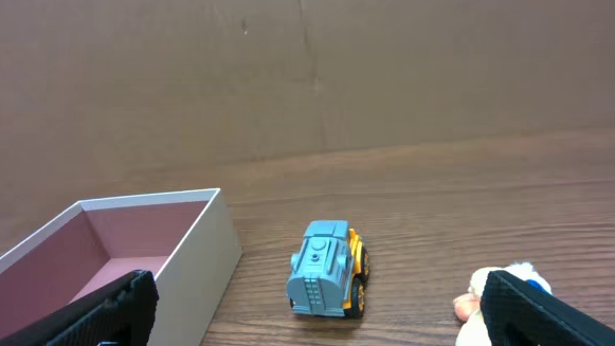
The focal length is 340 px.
(1) I'd like to know the distance between the spot at pixel (470, 211) and the spot at pixel (108, 90).
(A) 490 cm
(B) 252 cm
(C) 130 cm
(D) 67 cm
Solution: D
(2) Tell me which of the spot at pixel (183, 57) and the spot at pixel (530, 184) is more distant from the lens.
(A) the spot at pixel (183, 57)
(B) the spot at pixel (530, 184)
Solution: A
(3) Where along the depth axis is the spot at pixel (557, 296), counting from the camera?
(A) 28 cm
(B) 14 cm
Solution: A
